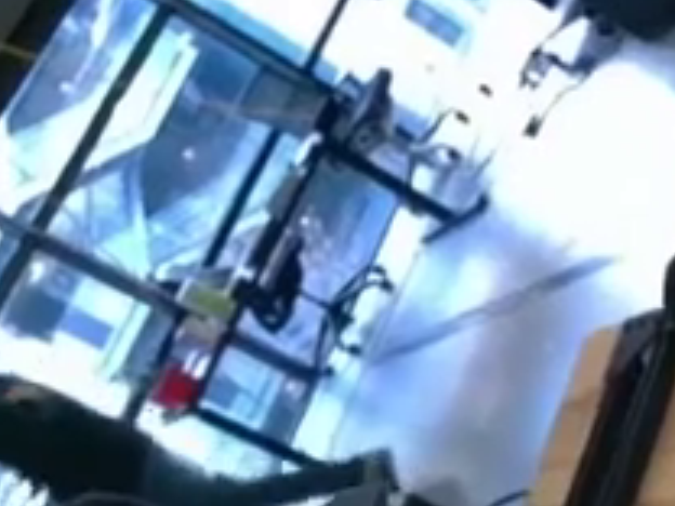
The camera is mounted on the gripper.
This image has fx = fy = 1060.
**Question:** Point (222, 274) — depth? (Unit: m) Digits only.
**Answer:** 4.58

**Question:** Point (167, 215) — depth? (Unit: m) Digits only.
**Answer:** 4.67

**Question:** Point (339, 105) — depth? (Unit: m) Digits only.
**Answer:** 4.81

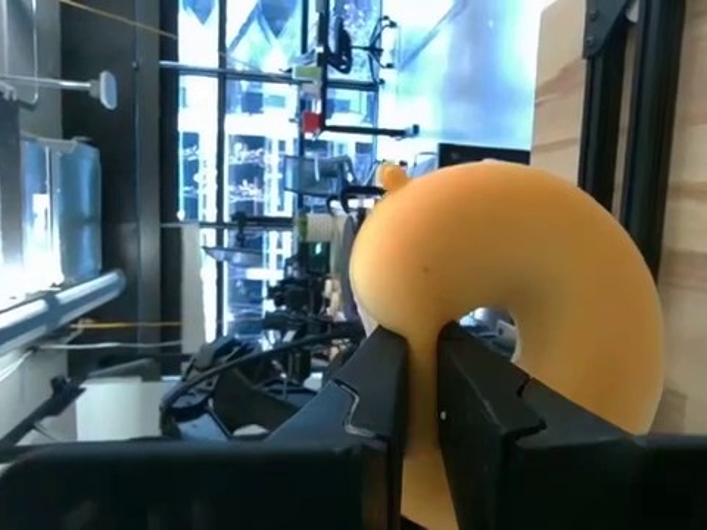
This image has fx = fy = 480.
**Question:** Point (176, 455) — depth? (Unit: m) Digits only.
**Answer:** 0.03

**Question:** Point (108, 192) — depth? (Unit: m) Digits only.
**Answer:** 4.08

**Question:** Point (427, 227) — depth? (Unit: m) Digits only.
**Answer:** 0.10

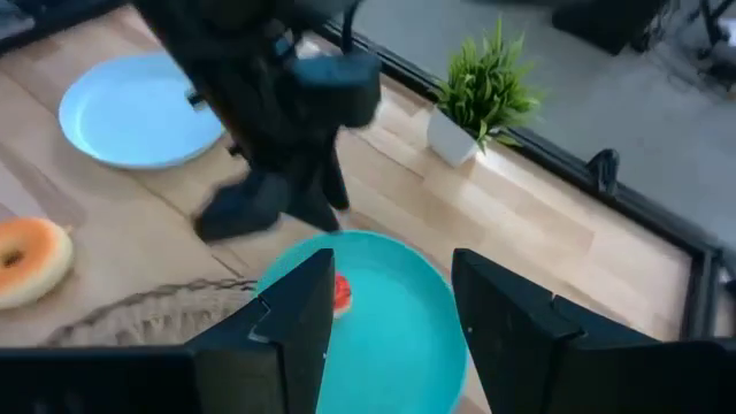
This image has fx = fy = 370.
**Question:** Point (413, 220) — depth? (Unit: m) Digits only.
**Answer:** 0.43

**Question:** Point (329, 380) — depth? (Unit: m) Digits only.
**Answer:** 0.32

**Question:** Point (135, 104) — depth? (Unit: m) Digits only.
**Answer:** 0.46

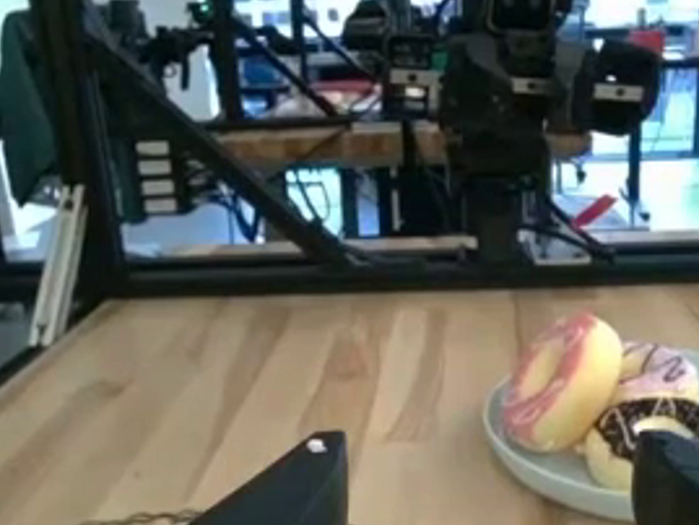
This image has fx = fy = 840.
**Question:** Point (185, 320) — depth? (Unit: m) Digits only.
**Answer:** 0.73

**Question:** Point (27, 404) — depth? (Unit: m) Digits only.
**Answer:** 0.59

**Question:** Point (354, 323) — depth? (Unit: m) Digits only.
**Answer:** 0.69

